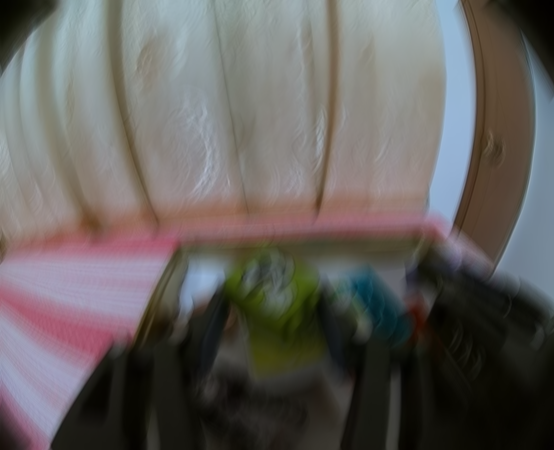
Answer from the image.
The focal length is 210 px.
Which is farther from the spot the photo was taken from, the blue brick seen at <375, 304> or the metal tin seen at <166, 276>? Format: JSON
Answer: {"estimate": "metal tin"}
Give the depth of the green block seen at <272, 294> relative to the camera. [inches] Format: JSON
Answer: {"estimate_in": 3.8}
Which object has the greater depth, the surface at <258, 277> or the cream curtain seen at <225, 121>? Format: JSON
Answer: {"estimate": "cream curtain seen at <225, 121>"}
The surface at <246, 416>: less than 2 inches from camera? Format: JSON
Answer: {"estimate": false}
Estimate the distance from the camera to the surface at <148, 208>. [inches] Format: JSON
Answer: {"estimate_in": 11.9}
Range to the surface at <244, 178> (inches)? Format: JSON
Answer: {"estimate_in": 12.0}
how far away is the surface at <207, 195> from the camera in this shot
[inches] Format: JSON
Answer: {"estimate_in": 11.8}
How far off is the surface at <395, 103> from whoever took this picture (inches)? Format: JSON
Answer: {"estimate_in": 9.2}
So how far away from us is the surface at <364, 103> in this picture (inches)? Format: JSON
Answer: {"estimate_in": 9.0}
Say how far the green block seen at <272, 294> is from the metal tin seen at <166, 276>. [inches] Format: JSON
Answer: {"estimate_in": 4.4}
